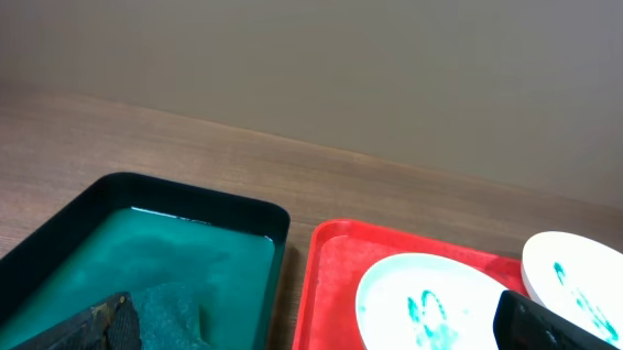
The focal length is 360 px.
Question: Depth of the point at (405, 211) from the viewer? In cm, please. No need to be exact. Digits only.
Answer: 49

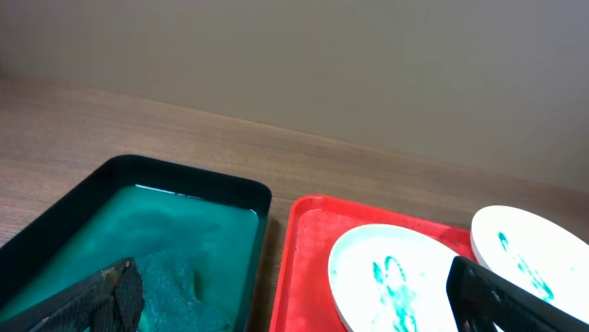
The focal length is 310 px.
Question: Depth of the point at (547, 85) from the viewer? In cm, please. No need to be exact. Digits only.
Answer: 57

